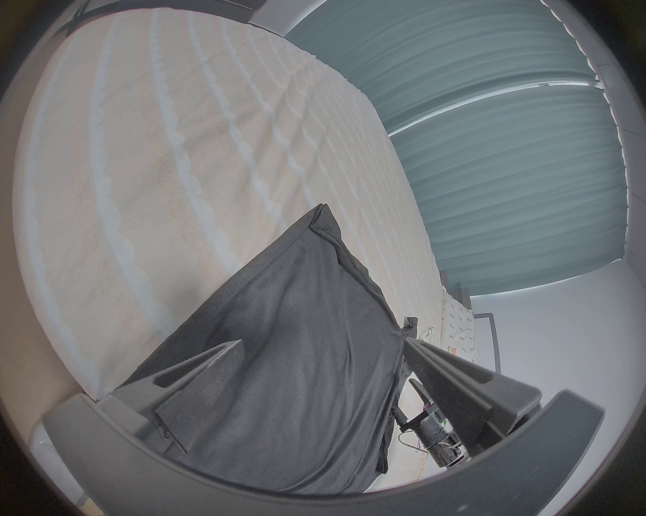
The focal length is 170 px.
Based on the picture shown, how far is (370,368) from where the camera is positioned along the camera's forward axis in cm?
28.9

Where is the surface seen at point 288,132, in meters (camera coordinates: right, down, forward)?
(-0.055, -0.200, 0.240)

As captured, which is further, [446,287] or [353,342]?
[446,287]

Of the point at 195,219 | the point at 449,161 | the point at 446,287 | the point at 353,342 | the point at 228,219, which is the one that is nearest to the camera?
the point at 195,219

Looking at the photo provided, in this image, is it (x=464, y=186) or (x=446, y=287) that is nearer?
(x=464, y=186)

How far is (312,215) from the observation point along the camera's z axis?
24.2 cm

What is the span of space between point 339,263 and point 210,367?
0.732 ft

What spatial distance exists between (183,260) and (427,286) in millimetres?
976

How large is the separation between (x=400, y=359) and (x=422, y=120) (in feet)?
5.19

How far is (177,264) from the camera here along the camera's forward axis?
11.6 centimetres

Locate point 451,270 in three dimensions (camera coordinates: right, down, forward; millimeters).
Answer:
(1344, 136, 1562)

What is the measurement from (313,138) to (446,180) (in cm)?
142.7

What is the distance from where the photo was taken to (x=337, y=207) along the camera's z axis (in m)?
0.30

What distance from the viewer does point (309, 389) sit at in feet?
0.59

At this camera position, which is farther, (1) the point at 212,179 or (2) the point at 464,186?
(2) the point at 464,186

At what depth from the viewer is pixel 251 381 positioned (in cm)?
13.4

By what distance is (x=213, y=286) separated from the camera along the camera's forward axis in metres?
0.14

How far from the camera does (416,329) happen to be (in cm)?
48.3

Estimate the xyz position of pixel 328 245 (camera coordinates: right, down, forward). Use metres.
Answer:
(0.008, -0.018, 0.249)

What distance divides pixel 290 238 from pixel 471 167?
1.61 m

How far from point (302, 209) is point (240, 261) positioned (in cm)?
11.4

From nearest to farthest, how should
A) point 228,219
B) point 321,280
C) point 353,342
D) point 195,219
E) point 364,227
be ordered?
point 195,219 → point 228,219 → point 321,280 → point 353,342 → point 364,227

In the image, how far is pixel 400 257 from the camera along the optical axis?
0.53 metres
